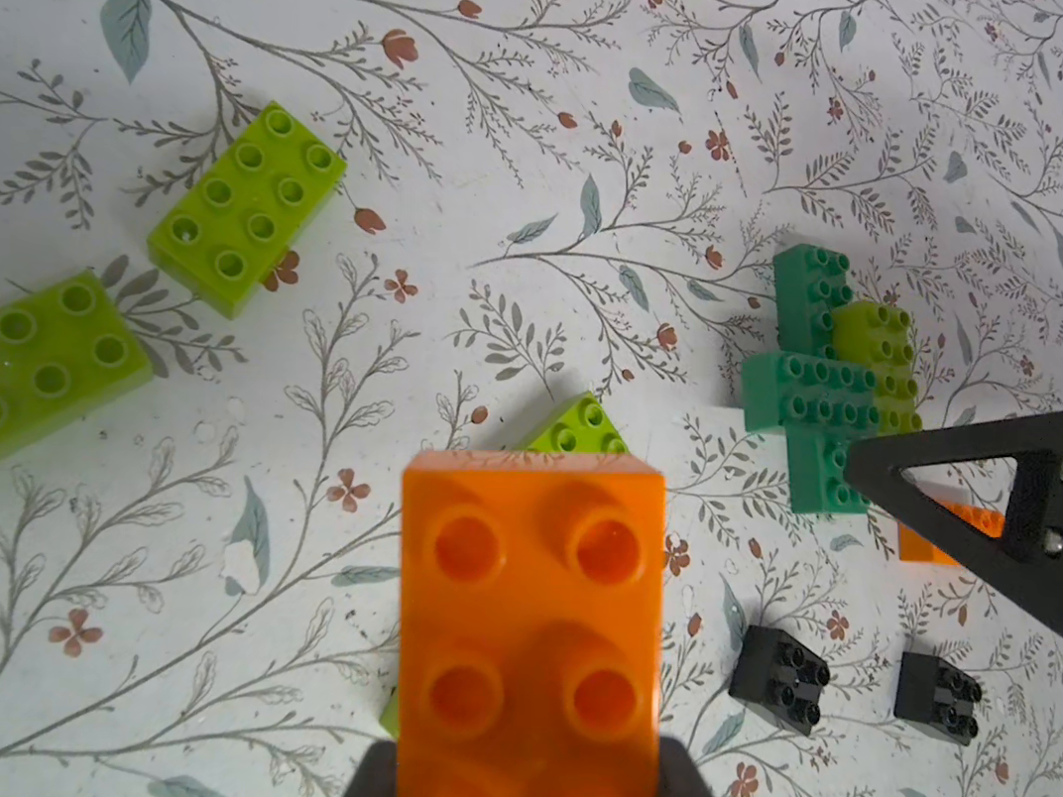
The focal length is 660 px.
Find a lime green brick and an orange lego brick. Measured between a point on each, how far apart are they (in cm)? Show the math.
Lime green brick: pixel (1, 380), depth ≈ 18.1 cm
Orange lego brick: pixel (531, 536), depth ≈ 7.3 cm
Offset across the image ≈ 14.5 cm
Depth offset = 18.1 - 7.3 = 10.8 cm
Straight-line distance = √(offset across the image² + depth offset²) = √(14.5² + 10.8²) = 18.1 cm
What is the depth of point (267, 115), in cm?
22.3
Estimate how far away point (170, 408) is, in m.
0.21
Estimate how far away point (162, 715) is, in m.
0.20
